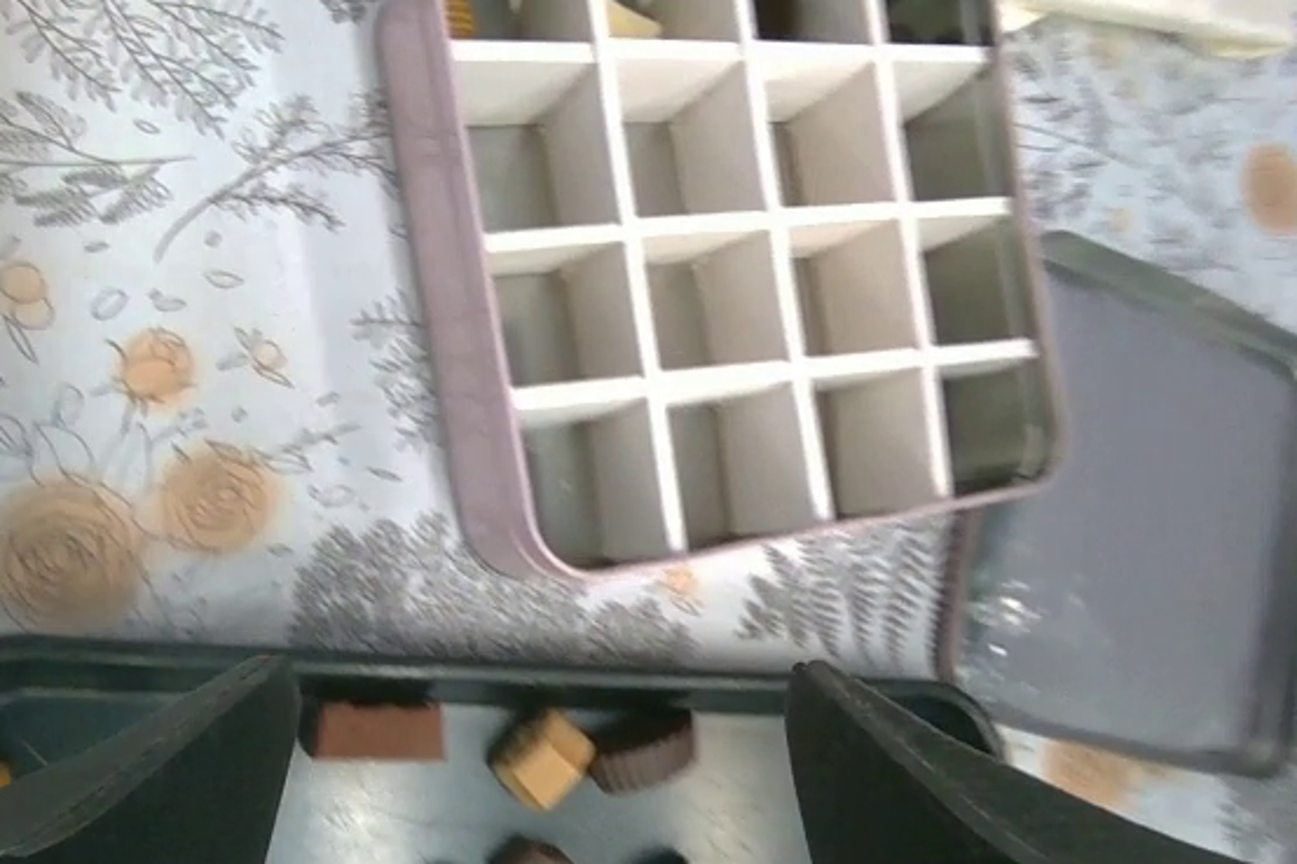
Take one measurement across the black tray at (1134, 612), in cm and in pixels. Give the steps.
Physical span ≈ 19.3 cm
Opposite edges: (1103, 743), (1205, 290)
Apparent span = √((1205 − 1103)² + (743 − 290)²) = 464 px
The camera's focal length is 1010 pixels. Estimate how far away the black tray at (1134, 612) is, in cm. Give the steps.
Distance = focal length × physical span ÷ apparent span = 1010 × 19.3 ÷ 464 = 42.0 cm
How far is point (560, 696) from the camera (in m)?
0.296
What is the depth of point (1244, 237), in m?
0.425
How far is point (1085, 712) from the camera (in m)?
0.384
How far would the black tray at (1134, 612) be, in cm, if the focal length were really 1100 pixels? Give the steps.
Distance = focal length × physical span ÷ apparent span = 1100 × 19.3 ÷ 464 = 45.8 cm
